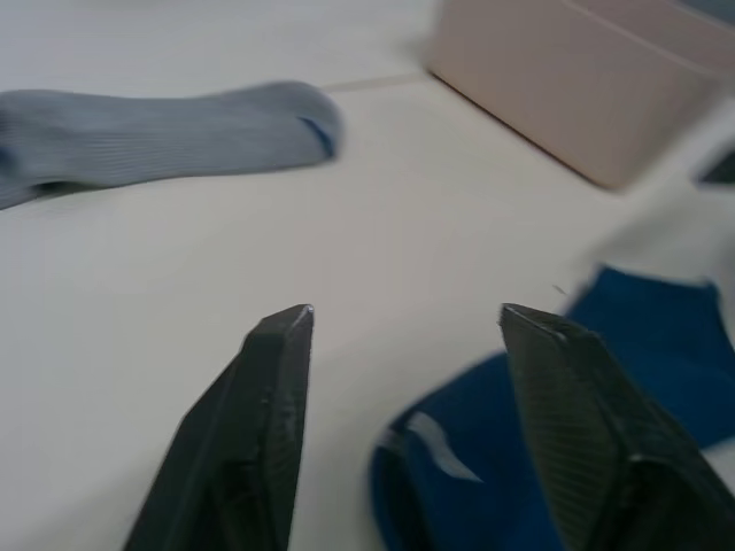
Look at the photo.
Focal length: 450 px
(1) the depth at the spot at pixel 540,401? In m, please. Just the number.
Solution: 0.079
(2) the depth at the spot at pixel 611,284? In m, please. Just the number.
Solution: 0.257
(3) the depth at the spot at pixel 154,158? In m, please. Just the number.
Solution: 0.224
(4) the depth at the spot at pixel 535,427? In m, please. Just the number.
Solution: 0.081
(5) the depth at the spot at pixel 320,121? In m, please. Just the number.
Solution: 0.273
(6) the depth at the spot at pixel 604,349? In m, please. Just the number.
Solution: 0.072
